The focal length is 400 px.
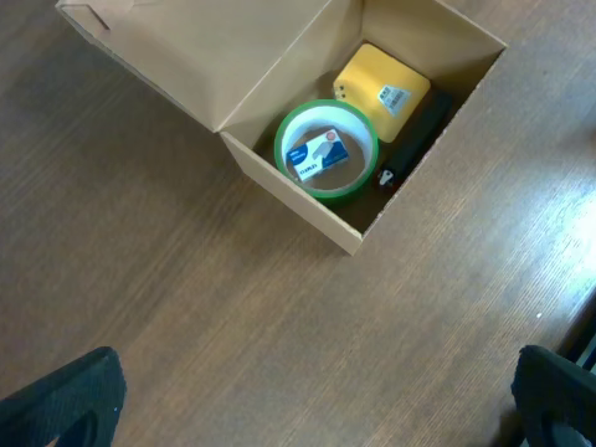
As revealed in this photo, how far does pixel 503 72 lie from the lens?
400mm

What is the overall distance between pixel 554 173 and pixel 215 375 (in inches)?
14.83

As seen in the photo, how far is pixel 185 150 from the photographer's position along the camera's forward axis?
40.9 cm

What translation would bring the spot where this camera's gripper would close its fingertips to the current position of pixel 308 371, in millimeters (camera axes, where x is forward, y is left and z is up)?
(269, -5, -100)

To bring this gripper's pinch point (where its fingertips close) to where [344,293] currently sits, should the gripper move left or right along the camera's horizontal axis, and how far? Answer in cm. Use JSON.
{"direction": "right", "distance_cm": 3.9}

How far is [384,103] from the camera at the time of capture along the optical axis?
15.20 inches

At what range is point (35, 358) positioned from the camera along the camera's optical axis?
385mm

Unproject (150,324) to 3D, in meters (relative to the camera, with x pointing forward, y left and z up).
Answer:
(0.382, 0.136, -0.094)

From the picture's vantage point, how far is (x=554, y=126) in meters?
0.387

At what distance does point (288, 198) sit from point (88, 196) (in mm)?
208

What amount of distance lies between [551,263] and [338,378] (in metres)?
0.227

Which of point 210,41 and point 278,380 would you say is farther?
point 278,380

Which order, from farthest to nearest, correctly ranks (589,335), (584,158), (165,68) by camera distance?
1. (584,158)
2. (589,335)
3. (165,68)

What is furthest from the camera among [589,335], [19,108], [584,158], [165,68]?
[19,108]

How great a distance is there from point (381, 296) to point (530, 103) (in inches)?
9.73

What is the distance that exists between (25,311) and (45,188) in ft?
0.392

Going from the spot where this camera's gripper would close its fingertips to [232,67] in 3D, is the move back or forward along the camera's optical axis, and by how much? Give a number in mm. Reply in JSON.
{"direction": "forward", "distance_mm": 216}

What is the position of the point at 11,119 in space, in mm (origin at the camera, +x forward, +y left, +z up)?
(428, 292, 106)

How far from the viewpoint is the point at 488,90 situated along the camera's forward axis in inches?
15.66

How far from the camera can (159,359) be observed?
1.234 feet

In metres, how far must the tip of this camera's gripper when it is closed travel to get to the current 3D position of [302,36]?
0.282

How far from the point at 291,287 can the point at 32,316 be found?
244 mm

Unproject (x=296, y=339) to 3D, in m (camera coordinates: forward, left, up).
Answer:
(0.370, 0.001, -0.106)

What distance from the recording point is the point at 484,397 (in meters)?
0.349

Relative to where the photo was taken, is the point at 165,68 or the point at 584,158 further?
the point at 584,158

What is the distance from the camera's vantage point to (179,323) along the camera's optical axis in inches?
14.98

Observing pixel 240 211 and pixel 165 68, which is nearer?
pixel 165 68
